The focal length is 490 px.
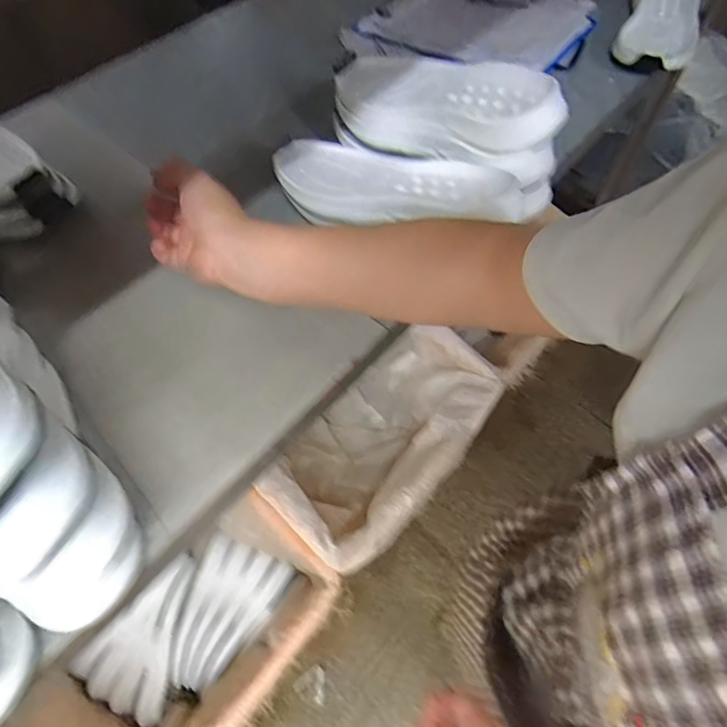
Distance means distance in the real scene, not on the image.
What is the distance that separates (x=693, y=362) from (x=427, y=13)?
2.703 ft

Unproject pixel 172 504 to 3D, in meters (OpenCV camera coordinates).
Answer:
(-0.153, 0.113, 0.397)

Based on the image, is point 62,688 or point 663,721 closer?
point 663,721

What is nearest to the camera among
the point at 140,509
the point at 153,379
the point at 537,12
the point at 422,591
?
the point at 140,509

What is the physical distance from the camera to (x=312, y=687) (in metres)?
1.127

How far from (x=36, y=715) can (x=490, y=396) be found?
887mm

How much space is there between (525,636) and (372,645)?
2.881 feet

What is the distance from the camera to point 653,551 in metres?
0.212

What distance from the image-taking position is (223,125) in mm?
708

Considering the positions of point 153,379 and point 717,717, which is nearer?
point 717,717

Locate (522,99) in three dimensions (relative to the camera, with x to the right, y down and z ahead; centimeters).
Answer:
(15.7, -26.1, 48.7)

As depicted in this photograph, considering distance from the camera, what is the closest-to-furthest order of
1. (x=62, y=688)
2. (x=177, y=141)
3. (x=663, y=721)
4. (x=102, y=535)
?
(x=663, y=721)
(x=102, y=535)
(x=177, y=141)
(x=62, y=688)

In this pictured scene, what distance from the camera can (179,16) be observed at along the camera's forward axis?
155.1 cm

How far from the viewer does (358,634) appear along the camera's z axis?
1.173 metres

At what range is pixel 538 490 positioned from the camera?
136.8 centimetres

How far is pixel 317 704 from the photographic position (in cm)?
111.3

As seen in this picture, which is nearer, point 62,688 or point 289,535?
point 289,535

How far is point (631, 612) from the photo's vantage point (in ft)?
0.725

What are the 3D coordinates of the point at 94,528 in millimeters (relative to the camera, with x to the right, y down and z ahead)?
(-168, 103, 309)

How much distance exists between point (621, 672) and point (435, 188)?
419mm

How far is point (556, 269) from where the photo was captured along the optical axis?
0.285 m

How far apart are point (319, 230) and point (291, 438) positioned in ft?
0.604

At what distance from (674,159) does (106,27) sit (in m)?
1.698
